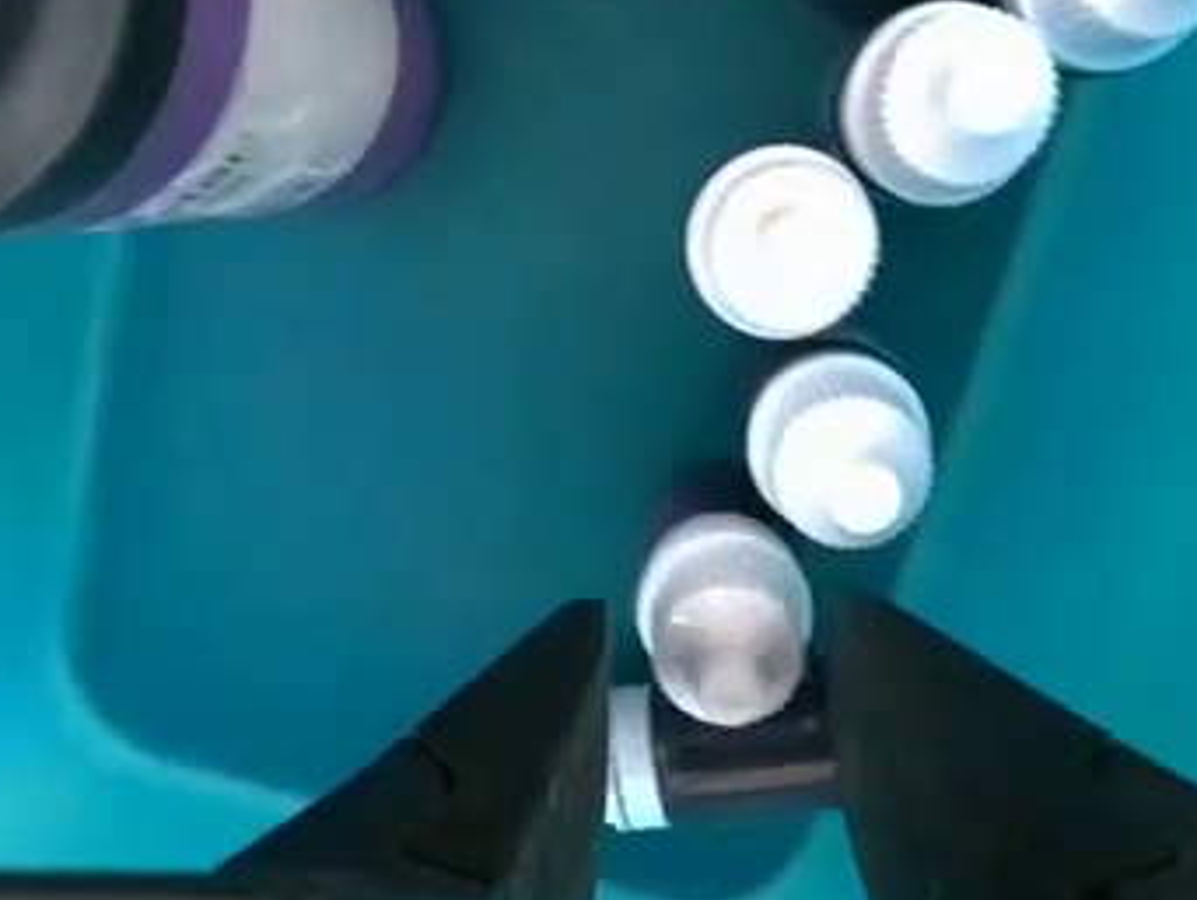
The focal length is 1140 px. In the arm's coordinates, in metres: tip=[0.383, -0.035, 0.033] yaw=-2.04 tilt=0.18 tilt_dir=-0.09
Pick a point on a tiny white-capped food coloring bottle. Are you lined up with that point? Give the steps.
Tiny white-capped food coloring bottle: at (719, 618)
Spot straight below the gripper: (730, 651)
Gap right in the image ≈ -0.001 m
Gap up in the image ≈ 0.003 m
Image right, in the arm's axes = (cos(yaw), sin(yaw)) = (cos(-2.04), sin(-2.04)) = (-0.452, -0.892)
Image up, in the arm's axes = (-sin(yaw), cos(yaw)) = (0.892, -0.452)
Move = gap right × image right + gap up × image up = -0.001 × (-0.452, -0.892) + 0.003 × (0.892, -0.452) = (0.003, 0.000) m
New position = tip + move = (0.383, -0.035) + (0.003, 0.000) = (0.386, -0.035) m
Distance to move = √(0.003² + 0.000²) = 0.003 m
Lined up (within 0.02 m)? 0.003 < 0.02, so yes
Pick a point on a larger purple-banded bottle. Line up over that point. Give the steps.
Larger purple-banded bottle: at (22, 8)
Spot straight below the gripper: (730, 651)
Gap right in the image ≈ -0.039 m
Gap up in the image ≈ 0.051 m
Image right, in the arm's axes = (cos(yaw), sin(yaw)) = (cos(-2.04), sin(-2.04)) = (-0.452, -0.892)
Image up, in the arm's axes = (-sin(yaw), cos(yaw)) = (0.892, -0.452)
Move = gap right × image right + gap up × image up = -0.039 × (-0.452, -0.892) + 0.051 × (0.892, -0.452) = (0.063, 0.012) m
New position = tip + move = (0.383, -0.035) + (0.063, 0.012) = (0.446, -0.023) m
Distance to move = √(0.063² + 0.012²) = 0.064 m
Lined up before moving (within 0.02 m)? 0.064 ≥ 0.02, so no
